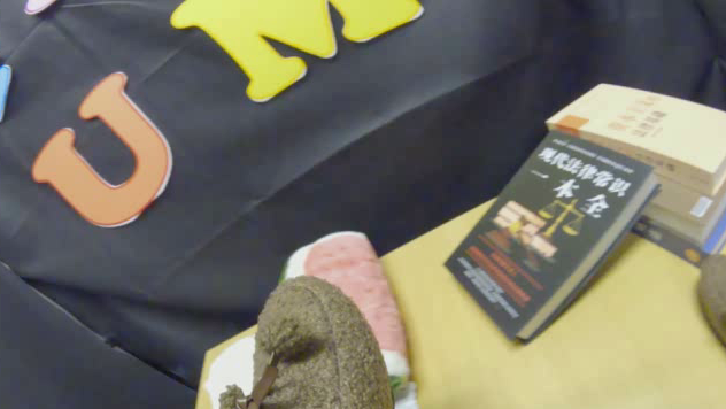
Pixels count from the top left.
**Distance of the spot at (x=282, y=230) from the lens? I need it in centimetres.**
About 73.0 cm

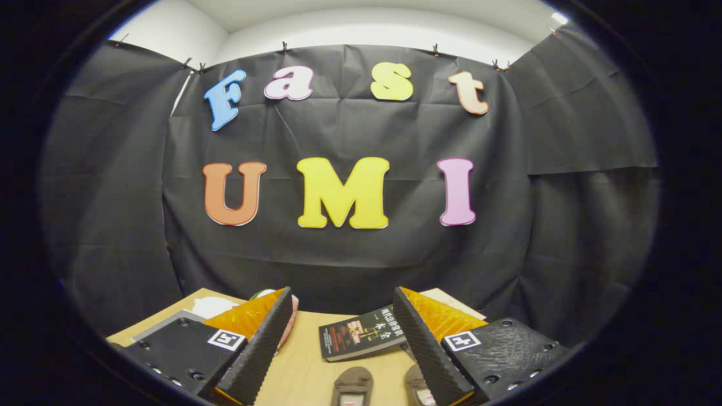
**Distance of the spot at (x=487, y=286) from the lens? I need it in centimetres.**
About 80.1 cm

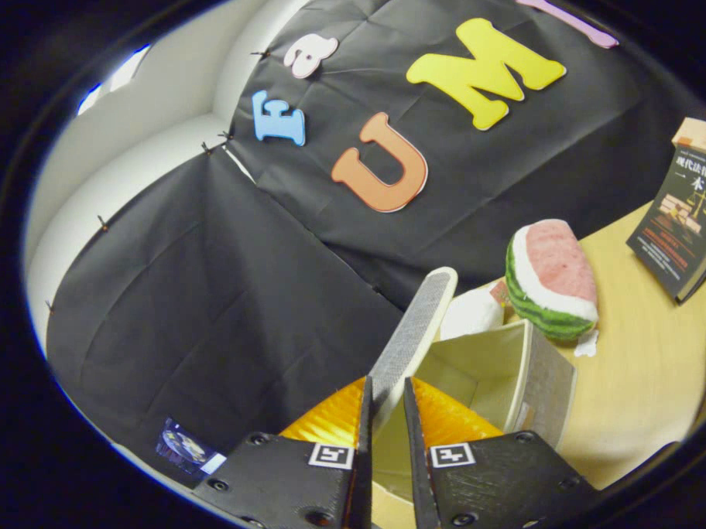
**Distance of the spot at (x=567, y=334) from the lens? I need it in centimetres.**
About 24.2 cm

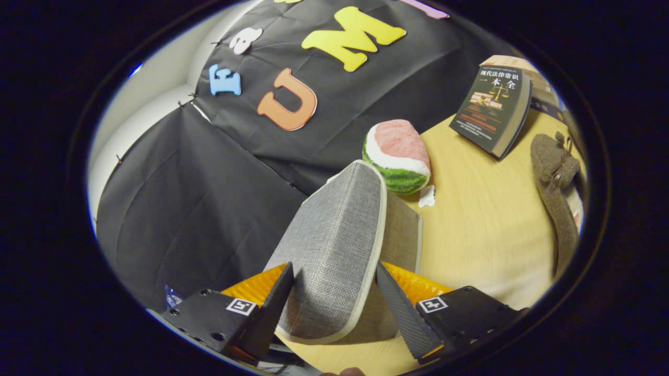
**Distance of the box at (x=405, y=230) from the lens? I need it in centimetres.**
About 23.8 cm

